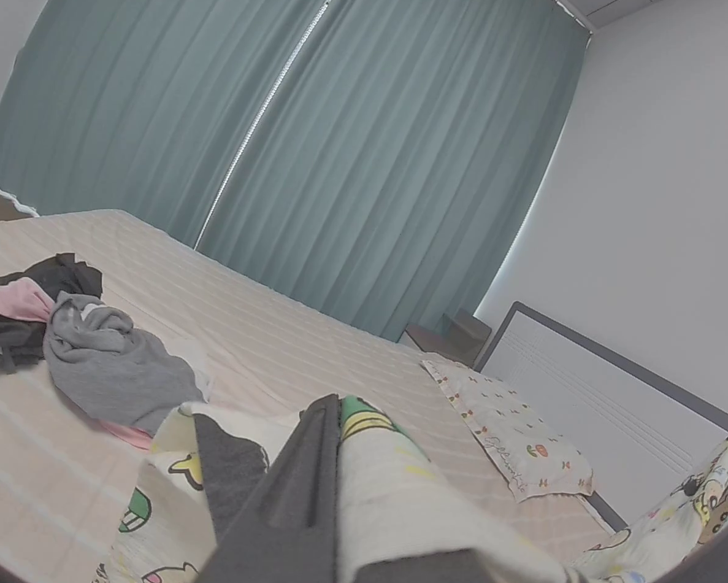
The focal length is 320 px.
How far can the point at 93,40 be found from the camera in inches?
40.66

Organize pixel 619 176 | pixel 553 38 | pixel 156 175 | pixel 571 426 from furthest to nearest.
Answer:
pixel 553 38 → pixel 156 175 → pixel 619 176 → pixel 571 426

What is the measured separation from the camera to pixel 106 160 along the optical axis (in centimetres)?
127.8

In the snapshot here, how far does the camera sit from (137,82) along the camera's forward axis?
3.891 ft

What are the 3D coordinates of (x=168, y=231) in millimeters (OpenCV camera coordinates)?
(-1015, -289, 1453)

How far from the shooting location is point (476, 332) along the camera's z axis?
177.9 centimetres

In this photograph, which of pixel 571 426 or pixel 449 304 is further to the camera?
pixel 449 304

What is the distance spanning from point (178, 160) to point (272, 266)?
74.4cm

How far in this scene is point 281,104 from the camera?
137.8 centimetres

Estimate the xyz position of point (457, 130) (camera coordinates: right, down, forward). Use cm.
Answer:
(53.5, -87.8, 159.1)

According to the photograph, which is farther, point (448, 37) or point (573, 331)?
point (448, 37)

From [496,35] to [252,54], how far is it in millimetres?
1447

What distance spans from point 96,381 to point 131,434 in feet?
0.331

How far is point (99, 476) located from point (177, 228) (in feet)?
4.689

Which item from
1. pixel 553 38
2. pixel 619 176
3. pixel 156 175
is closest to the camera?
pixel 619 176

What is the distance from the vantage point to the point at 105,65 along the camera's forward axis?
1.109 m

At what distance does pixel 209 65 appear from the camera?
123.9 cm

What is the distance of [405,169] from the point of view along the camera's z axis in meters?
1.602

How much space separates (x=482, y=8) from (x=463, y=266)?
1.598 meters

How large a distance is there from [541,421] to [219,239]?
1.654 meters

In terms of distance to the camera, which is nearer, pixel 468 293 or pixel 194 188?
pixel 194 188

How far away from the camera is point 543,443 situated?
87.9 cm

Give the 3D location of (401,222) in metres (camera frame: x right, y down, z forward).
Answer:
(0.205, -0.369, 1.686)
